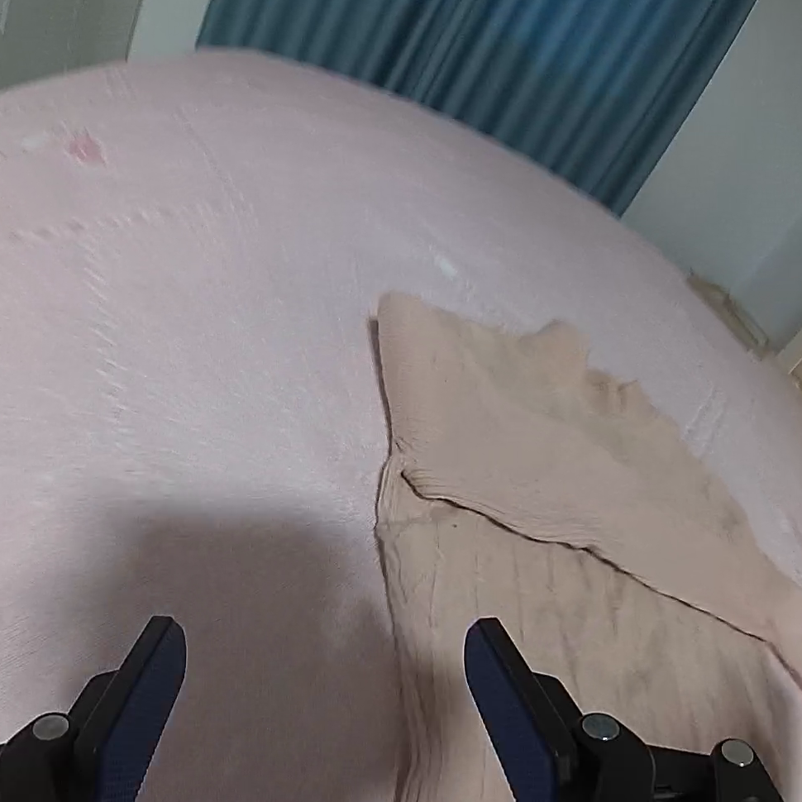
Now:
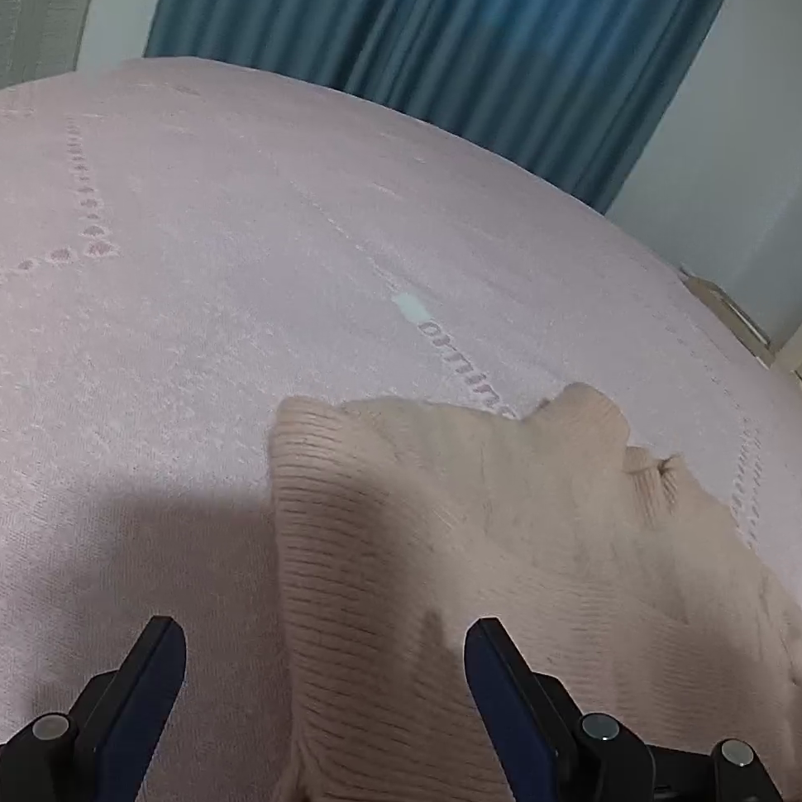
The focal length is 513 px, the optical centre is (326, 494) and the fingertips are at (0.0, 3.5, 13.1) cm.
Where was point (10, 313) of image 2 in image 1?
[195, 236]
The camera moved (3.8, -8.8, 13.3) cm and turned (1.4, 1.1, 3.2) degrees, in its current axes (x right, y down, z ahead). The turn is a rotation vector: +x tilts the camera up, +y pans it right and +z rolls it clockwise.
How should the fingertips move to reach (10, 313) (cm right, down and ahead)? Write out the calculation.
In image 1: (195, 236)
Lens distortion: too large to triangulate
Depth by eye ≈ 20.0 cm
Right of the camera ≈ -15.2 cm
Down from the camera ≈ -8.7 cm
Offset = (right, down, depth) - fingertips = (-15.2, -8.7, 20.0) - (0.0, 3.5, 13.1) = (-15.2, -12.2, 6.9) cm
Between the fingers? no
